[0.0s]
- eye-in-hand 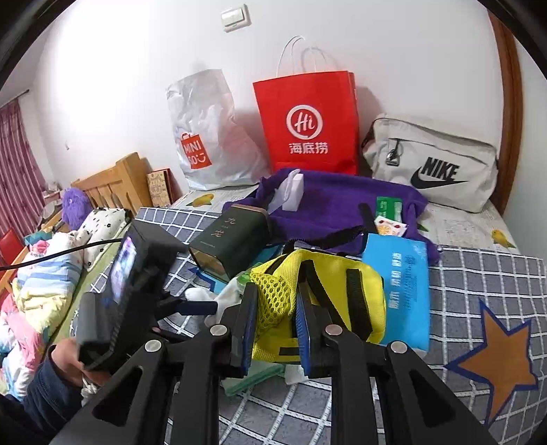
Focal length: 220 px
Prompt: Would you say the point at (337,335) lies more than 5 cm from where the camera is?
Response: yes

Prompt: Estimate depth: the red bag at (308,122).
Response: 45.7 cm

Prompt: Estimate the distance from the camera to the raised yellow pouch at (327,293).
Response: 12.8 cm

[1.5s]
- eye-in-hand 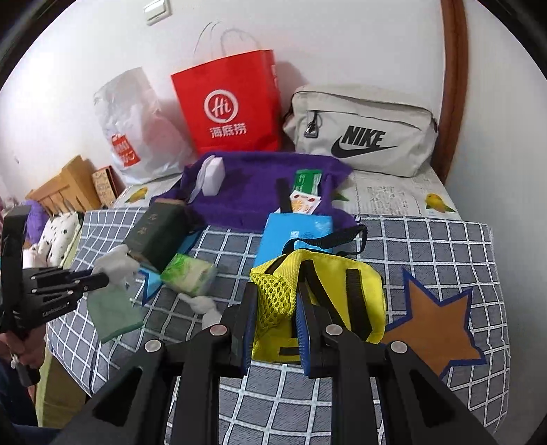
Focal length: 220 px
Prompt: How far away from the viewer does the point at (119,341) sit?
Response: 23.3 cm

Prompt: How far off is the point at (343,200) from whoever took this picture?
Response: 38.9 cm

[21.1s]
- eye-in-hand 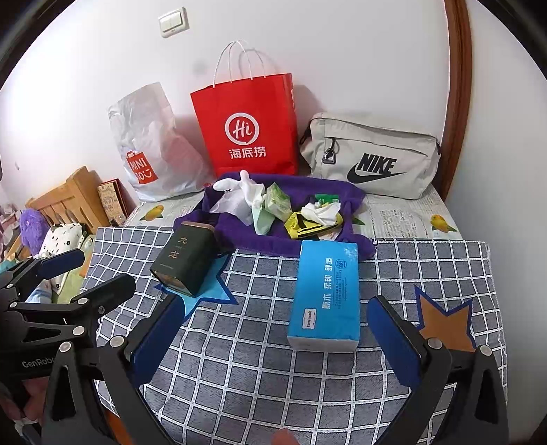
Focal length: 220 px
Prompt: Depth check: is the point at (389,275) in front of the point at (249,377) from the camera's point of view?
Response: no

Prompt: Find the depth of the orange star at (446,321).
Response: 23.5 cm

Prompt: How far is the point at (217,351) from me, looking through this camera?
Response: 26.4 cm

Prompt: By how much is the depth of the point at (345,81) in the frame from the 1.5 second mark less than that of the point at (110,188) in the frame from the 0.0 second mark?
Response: 59.9 cm

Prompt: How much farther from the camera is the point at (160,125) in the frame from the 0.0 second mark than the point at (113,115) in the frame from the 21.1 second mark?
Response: 39.4 cm

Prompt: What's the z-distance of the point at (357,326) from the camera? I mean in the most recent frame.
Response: 22.0 cm

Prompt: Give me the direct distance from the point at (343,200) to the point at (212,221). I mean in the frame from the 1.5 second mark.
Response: 24.5 cm

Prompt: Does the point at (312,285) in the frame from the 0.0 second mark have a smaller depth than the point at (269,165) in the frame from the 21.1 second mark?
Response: yes

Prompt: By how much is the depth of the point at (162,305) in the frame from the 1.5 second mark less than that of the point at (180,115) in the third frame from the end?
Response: 18.0 cm

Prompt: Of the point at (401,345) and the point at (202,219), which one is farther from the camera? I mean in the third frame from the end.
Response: the point at (202,219)

